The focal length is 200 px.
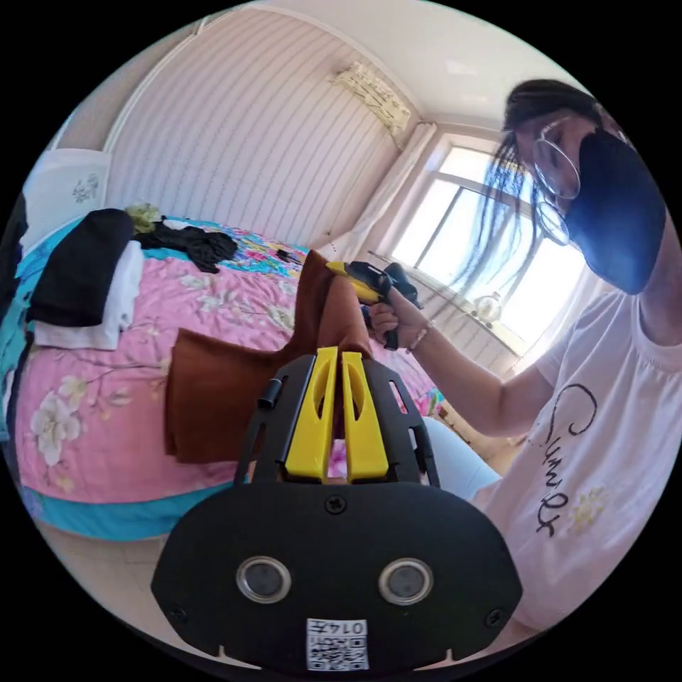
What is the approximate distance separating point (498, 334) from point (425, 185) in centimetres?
216.5

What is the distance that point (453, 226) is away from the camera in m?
1.952

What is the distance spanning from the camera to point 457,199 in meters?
1.850

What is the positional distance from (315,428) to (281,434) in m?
0.013

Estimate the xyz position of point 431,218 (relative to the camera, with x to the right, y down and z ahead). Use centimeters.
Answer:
(113.2, -168.6, 213.4)

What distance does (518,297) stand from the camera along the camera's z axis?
154.1 centimetres

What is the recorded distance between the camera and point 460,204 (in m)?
1.831

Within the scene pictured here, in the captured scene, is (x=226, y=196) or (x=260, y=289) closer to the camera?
(x=260, y=289)

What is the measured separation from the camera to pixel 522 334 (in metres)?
1.528

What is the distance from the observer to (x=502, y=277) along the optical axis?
5.316ft

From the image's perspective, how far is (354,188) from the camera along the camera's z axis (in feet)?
7.106

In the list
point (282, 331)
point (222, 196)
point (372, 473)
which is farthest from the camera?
point (222, 196)

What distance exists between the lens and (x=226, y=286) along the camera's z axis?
0.746 metres

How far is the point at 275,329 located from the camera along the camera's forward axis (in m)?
0.701

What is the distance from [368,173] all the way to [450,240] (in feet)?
4.661

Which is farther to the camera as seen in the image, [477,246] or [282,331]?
[477,246]

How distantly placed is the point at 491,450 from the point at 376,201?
3.234m

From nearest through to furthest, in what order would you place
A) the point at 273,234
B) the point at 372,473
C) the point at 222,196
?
the point at 372,473 < the point at 222,196 < the point at 273,234

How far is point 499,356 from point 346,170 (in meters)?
2.777

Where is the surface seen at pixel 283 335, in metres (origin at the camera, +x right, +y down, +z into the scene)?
(-0.216, -0.046, 0.696)

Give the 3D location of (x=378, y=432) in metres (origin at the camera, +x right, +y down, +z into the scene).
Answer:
(0.013, 0.032, 0.073)

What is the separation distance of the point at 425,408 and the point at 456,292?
5.360ft
